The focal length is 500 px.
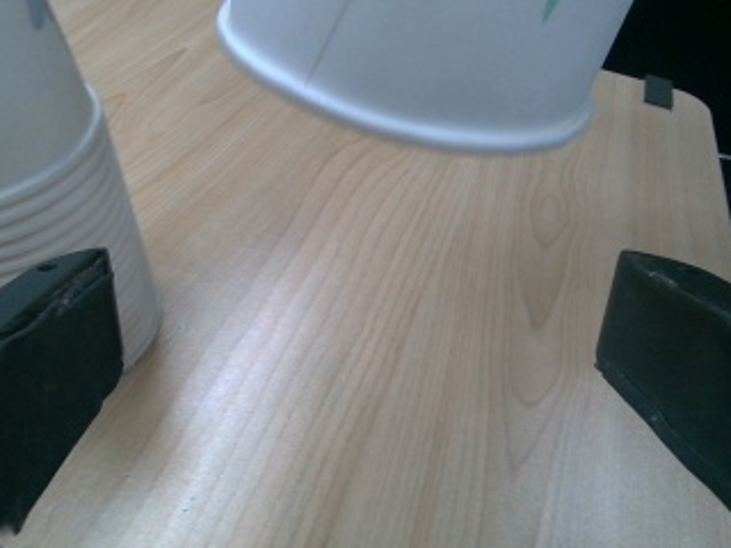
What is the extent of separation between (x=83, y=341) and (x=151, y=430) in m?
0.120

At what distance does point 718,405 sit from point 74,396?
0.314 ft

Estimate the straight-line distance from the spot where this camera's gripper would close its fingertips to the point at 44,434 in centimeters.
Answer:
6.9

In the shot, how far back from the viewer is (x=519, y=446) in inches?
7.92

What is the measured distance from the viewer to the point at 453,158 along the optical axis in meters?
0.319

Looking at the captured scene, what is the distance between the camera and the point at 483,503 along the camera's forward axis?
18.5 centimetres

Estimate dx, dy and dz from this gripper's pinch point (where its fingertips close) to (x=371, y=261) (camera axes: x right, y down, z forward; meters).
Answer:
(0.001, -0.008, 0.141)

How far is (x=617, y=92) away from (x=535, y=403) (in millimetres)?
303

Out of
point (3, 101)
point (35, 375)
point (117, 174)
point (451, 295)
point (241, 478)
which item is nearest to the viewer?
point (35, 375)

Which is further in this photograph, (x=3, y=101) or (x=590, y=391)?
(x=590, y=391)

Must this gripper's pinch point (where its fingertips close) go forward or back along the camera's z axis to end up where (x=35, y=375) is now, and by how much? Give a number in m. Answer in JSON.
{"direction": "back", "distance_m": 0.047}

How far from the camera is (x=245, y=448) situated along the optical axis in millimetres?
184

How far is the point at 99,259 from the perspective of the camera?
85 millimetres

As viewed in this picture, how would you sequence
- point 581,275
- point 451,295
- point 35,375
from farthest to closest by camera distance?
point 581,275, point 451,295, point 35,375

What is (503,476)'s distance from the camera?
0.631ft

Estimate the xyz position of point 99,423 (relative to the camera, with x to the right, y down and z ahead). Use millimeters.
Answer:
(-101, 57, 180)

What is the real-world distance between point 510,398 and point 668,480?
0.065 meters

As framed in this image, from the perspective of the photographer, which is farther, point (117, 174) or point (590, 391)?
point (590, 391)

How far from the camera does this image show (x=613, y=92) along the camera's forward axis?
404 millimetres

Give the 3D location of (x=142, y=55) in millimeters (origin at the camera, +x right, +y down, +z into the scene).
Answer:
(-163, -159, 349)

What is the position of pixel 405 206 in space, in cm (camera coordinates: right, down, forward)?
(2.2, -3.8, 28.3)

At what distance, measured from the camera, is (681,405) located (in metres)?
0.079

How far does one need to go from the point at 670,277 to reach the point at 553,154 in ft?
0.912

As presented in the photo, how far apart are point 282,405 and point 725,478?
0.152 metres

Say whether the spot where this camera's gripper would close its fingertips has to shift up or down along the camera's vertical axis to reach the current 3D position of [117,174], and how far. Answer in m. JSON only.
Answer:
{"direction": "up", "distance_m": 0.034}

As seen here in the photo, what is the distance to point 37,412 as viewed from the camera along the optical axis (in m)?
0.066

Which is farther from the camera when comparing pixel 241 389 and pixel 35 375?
pixel 241 389
